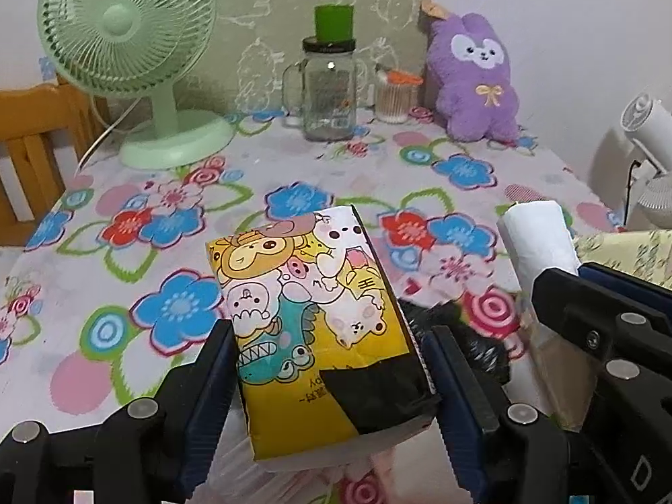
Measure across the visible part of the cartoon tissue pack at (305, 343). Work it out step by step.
Actual size: about 4.5 cm
Edges: (237, 363), (404, 316)
Size in the image = sqrt((404 - 237)^2 + (363 - 316)^2) = 173 px
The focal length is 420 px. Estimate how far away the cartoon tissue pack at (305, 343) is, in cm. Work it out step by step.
Distance from the camera = focal length * actual size / size in the image = 420 * 4.5 / 173 = 10.9 cm
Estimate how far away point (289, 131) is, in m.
0.604
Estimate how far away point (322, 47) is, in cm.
49.8
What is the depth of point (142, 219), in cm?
42.5
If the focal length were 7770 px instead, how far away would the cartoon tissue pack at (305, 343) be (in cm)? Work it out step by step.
Distance from the camera = focal length * actual size / size in the image = 7770 * 4.5 / 173 = 202.1 cm
